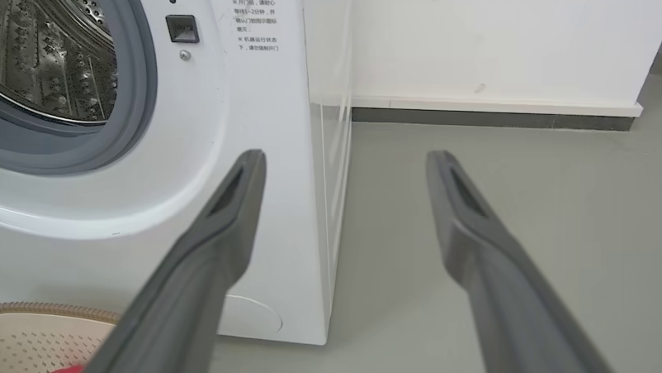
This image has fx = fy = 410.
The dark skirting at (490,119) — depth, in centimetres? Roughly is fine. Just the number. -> 97
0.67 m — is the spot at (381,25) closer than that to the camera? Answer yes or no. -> No.
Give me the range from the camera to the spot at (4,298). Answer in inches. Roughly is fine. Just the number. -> 25
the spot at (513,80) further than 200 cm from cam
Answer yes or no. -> No.
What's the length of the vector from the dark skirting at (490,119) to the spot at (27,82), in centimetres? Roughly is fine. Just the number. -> 93
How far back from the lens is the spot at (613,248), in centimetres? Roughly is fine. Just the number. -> 72
